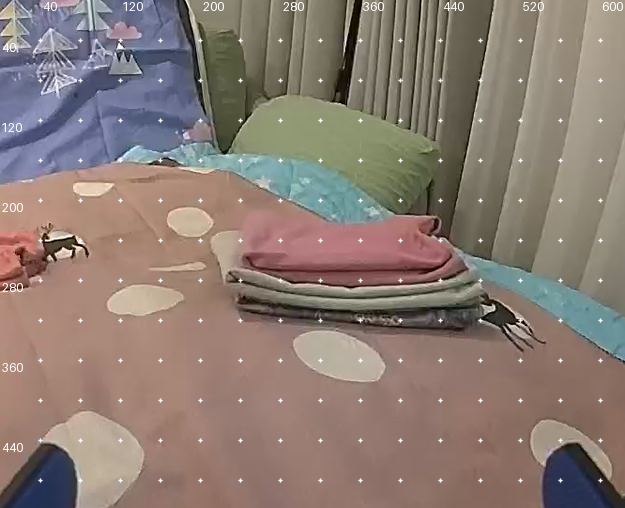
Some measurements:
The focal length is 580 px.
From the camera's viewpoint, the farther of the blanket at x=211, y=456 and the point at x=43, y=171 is the point at x=43, y=171.
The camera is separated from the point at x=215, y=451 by 32.1 centimetres.
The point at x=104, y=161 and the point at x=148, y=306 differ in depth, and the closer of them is the point at x=148, y=306.
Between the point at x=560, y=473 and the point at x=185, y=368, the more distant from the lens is the point at x=185, y=368.
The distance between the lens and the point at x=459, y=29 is 104.2 centimetres.
